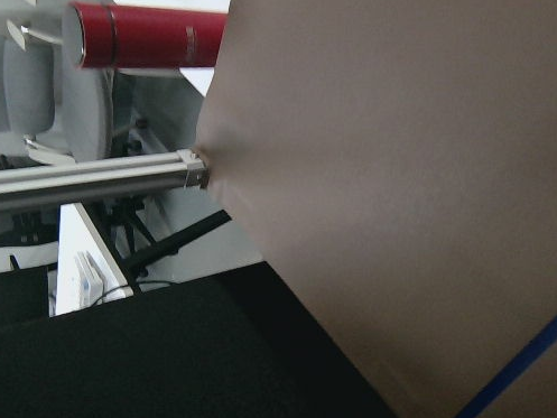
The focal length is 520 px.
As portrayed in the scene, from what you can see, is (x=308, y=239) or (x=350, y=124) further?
(x=308, y=239)

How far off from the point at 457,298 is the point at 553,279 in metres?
0.066

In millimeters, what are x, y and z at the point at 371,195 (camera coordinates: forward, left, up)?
(388, -69, 10)

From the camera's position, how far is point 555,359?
29.5 cm

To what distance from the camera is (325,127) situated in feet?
1.364

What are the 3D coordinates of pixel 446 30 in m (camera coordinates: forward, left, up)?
(0.322, -0.103, 0.109)

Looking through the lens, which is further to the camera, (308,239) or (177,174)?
(177,174)

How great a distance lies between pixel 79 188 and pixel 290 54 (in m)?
0.257

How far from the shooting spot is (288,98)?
1.463 feet

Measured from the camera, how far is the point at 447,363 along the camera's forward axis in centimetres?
35.4

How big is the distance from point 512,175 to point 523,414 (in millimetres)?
148

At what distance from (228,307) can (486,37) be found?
0.296 meters

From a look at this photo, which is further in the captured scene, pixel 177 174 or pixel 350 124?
pixel 177 174

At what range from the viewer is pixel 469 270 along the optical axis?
33.2cm

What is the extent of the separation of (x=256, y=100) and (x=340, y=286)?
187 mm

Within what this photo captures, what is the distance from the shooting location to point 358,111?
387mm

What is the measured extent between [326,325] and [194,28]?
299 mm

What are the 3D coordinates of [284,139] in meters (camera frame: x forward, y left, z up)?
(0.459, -0.005, 0.060)

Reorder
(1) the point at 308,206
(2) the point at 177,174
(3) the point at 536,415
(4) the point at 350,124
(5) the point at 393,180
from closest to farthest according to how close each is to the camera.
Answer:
(3) the point at 536,415, (5) the point at 393,180, (4) the point at 350,124, (1) the point at 308,206, (2) the point at 177,174

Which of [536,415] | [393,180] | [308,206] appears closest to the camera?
[536,415]

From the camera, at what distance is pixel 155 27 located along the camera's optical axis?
0.477 metres

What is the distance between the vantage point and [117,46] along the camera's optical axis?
0.461 meters

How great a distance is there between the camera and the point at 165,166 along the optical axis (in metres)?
0.569
